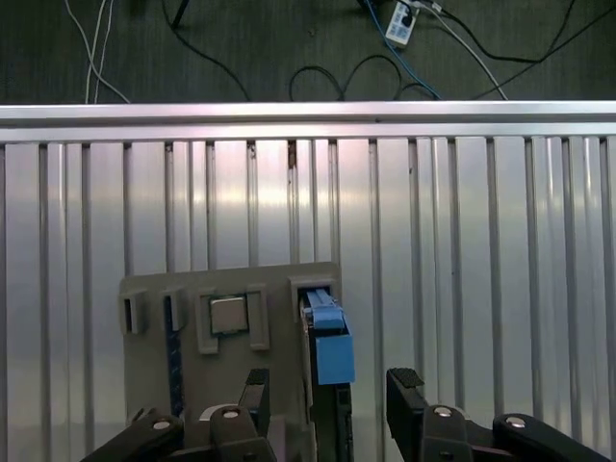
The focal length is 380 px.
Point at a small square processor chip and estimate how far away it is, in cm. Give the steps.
Pixel: (228, 314)
Edges: (227, 297), (230, 333)
Span in the image = √((230 - 227)² + (333 - 297)²) = 36 px
True span ≈ 3.3 cm
Distance from the camera = focal length · true span / span in the image = 380 · 3.3 / 36 = 34.8 cm
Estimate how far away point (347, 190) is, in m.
0.38
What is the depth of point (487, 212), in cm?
38.2
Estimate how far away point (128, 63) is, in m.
1.21
